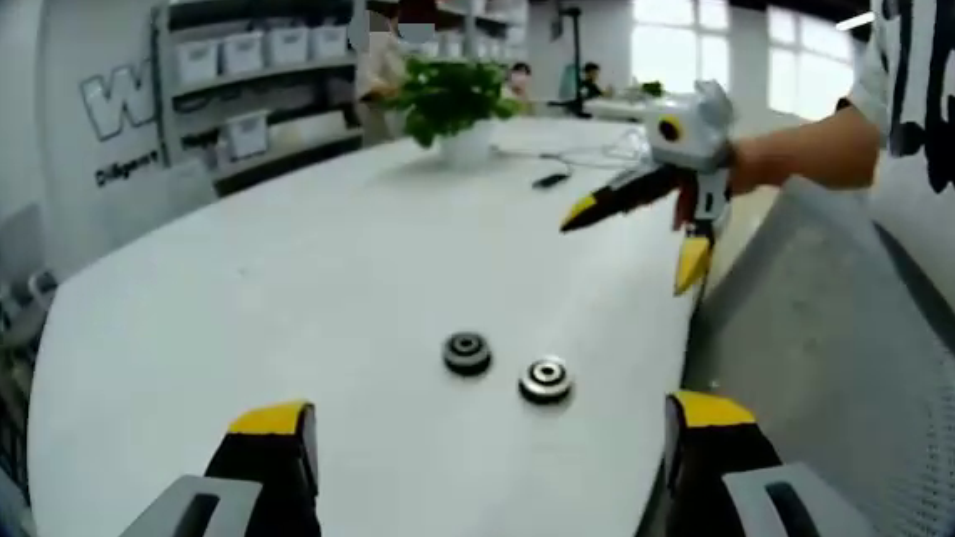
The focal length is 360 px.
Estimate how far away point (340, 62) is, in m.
2.08
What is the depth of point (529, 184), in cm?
78.4
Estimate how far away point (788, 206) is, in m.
0.23
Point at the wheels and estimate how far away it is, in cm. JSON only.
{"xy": [465, 353], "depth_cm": 29.2}
